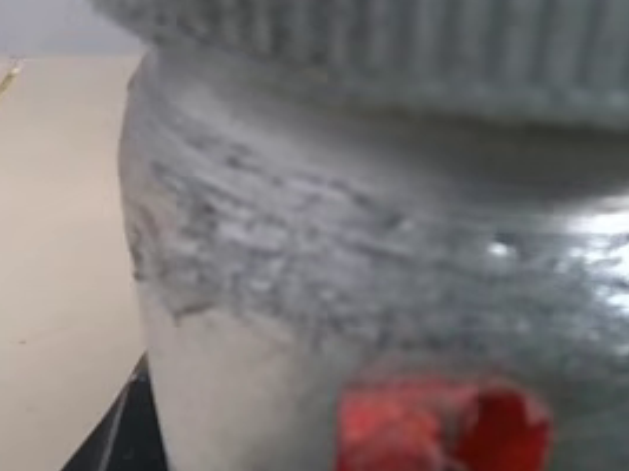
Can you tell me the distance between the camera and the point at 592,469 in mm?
52

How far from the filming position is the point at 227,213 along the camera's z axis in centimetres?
5.5

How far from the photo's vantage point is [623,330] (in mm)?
52

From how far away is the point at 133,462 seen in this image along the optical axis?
68mm
